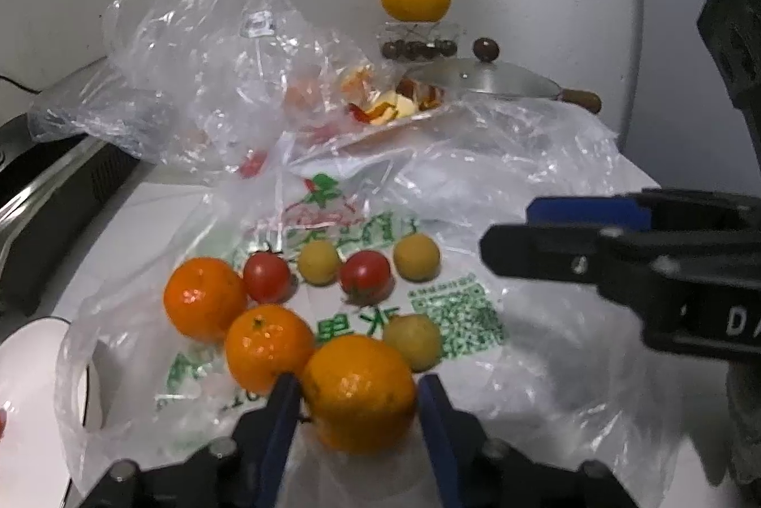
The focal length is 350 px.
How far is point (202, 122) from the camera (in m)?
0.264
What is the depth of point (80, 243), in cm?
28.9
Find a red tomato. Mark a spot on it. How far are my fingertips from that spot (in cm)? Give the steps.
Where the fingertips would meet: at (355, 387), depth ~ 13.1 cm
Red tomato: at (365, 277), depth ~ 17.5 cm
Ahead = object depth - fingertip depth = 17.5 - 13.1 = 4.4 cm
Right of the fingertips ~ 0.5 cm
Down from the fingertips ~ -4.5 cm
Total distance = sqrt(ahead**2 + right**2 + down**2) = sqrt(4.4**2 + 0.5**2 + (-4.5)**2) = 6.3 cm
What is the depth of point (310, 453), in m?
0.134
